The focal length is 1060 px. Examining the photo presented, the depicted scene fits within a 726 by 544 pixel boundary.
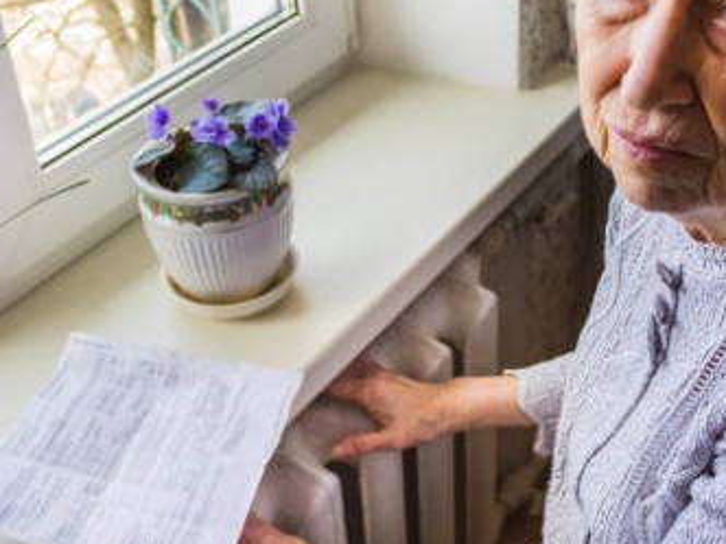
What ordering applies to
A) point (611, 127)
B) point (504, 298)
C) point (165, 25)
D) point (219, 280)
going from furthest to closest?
point (504, 298), point (165, 25), point (219, 280), point (611, 127)

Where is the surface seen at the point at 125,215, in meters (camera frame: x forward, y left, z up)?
(1.21, 0.27, 0.07)

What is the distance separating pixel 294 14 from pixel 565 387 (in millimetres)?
594

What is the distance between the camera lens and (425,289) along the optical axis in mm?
1220

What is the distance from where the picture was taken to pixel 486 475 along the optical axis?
1.43 metres

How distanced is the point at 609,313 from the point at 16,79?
2.02 feet

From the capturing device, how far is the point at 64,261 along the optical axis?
45.1 inches

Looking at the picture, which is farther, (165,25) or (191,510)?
(165,25)

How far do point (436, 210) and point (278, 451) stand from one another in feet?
1.09

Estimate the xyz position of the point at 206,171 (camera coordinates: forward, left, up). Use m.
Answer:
(0.95, 0.14, 0.09)

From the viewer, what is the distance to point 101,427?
3.11 ft

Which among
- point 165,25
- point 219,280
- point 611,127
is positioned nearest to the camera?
point 611,127

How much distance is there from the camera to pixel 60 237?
1.11 metres

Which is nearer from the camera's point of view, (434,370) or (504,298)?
(434,370)

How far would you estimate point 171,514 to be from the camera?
877 millimetres

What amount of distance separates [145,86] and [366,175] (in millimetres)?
277

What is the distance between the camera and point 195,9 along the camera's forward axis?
130 centimetres

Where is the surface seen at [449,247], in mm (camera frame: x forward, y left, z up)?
(1173, -96, 27)

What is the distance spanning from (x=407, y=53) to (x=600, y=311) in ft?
1.85

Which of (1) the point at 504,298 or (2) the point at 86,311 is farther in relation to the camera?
(1) the point at 504,298

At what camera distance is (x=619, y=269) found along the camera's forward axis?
3.52 feet

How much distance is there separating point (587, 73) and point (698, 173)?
124 mm

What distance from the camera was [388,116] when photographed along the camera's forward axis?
4.56 feet
